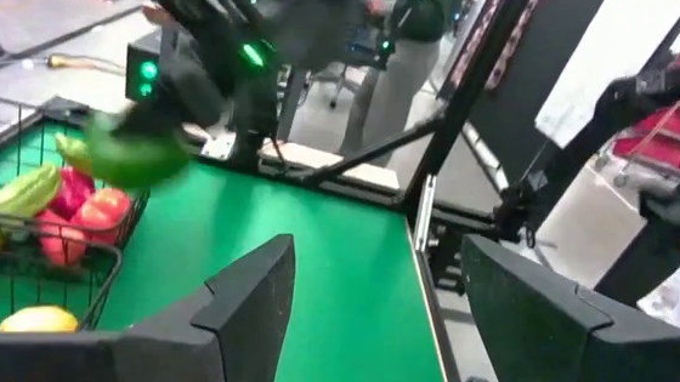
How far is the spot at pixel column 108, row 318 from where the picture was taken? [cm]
Approx. 47.0 centimetres.

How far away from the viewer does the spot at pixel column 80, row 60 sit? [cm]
Approx. 277.2 centimetres.

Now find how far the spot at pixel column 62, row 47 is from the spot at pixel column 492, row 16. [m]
Approx. 3.228 metres.

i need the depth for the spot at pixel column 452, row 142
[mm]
Approx. 754 millimetres.

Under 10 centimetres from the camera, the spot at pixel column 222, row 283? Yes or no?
Yes.

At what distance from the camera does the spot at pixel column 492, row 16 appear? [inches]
Approx. 25.3 inches.

